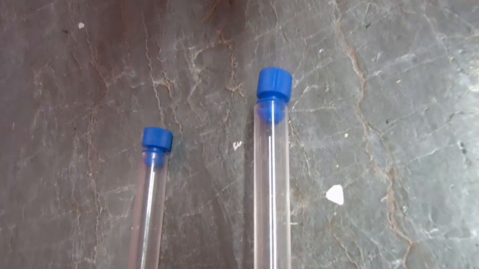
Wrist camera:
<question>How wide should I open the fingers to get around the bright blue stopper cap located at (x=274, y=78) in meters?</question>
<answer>0.015</answer>
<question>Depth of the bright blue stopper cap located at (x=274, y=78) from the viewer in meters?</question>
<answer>0.106</answer>
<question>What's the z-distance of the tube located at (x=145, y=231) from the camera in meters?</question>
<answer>0.147</answer>
